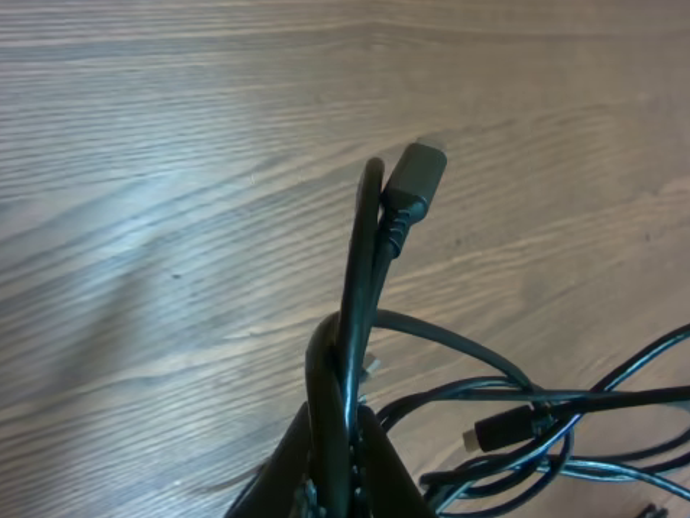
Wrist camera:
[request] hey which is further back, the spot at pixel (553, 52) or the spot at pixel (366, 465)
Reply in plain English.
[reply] Of the spot at pixel (553, 52) and the spot at pixel (366, 465), the more distant from the viewpoint is the spot at pixel (553, 52).
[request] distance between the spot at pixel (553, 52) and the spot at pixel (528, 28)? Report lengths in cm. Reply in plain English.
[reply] The spot at pixel (553, 52) and the spot at pixel (528, 28) are 4.3 centimeters apart.
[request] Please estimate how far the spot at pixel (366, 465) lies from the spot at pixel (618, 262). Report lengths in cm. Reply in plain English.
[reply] A straight line from the spot at pixel (366, 465) to the spot at pixel (618, 262) would be 59.5 centimeters long.
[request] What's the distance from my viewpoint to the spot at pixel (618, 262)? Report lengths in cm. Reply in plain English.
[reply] The camera depth at the spot at pixel (618, 262) is 56.4 centimeters.
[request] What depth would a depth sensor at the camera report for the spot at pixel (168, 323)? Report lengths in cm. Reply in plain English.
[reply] The spot at pixel (168, 323) is at a depth of 31.8 centimeters.
